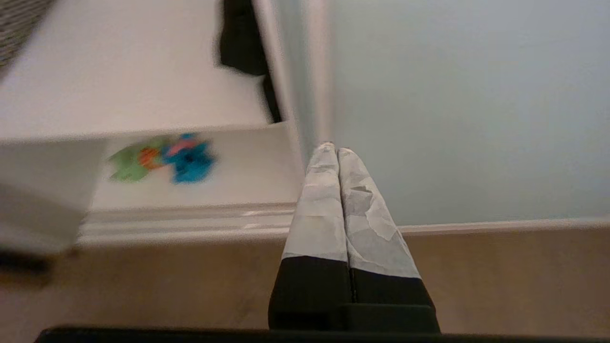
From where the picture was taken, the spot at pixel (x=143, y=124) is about 587 mm away.
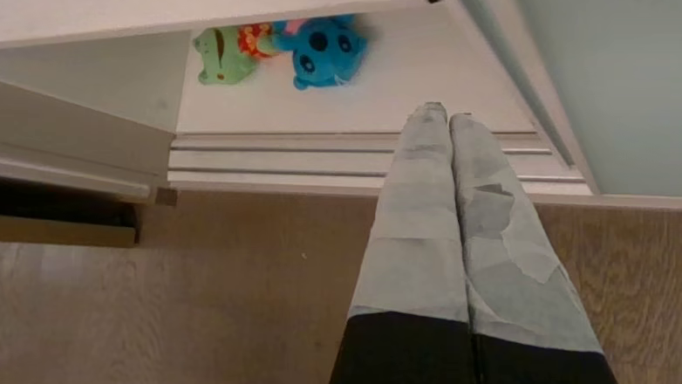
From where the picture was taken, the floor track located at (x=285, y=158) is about 1046 mm away.
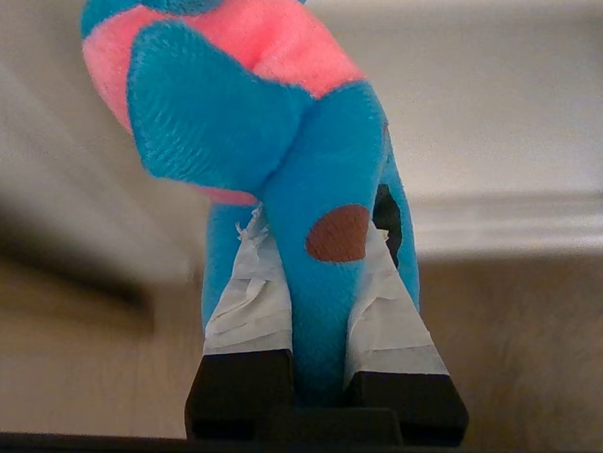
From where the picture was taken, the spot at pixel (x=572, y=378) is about 783 mm away.
